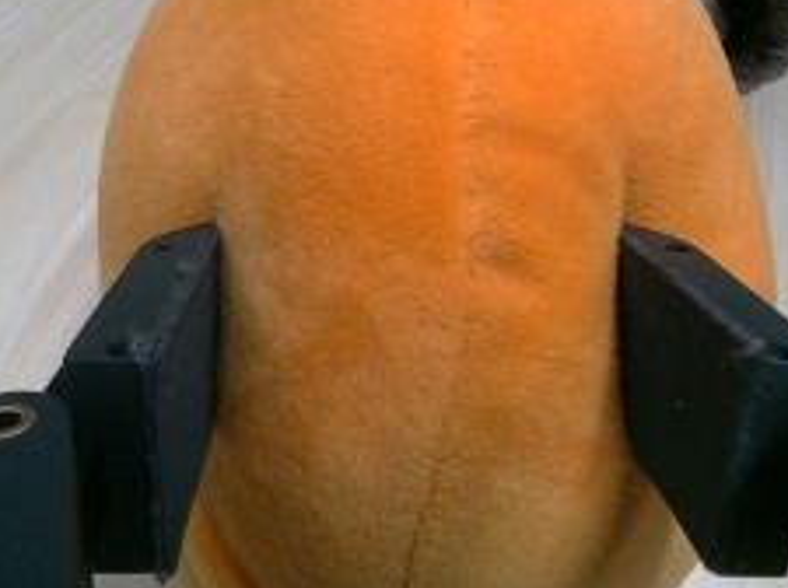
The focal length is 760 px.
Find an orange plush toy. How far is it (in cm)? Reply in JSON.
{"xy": [429, 96], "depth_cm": 8.1}
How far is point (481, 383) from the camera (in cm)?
8.0
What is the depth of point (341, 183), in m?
0.08
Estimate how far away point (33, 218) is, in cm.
20.7
